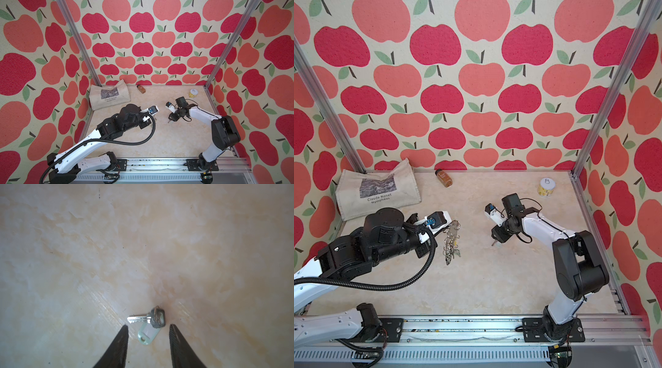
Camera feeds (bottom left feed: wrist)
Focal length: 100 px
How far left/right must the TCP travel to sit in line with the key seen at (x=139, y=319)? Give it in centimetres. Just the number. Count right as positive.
-1

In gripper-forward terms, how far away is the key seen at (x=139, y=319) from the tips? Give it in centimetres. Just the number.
4

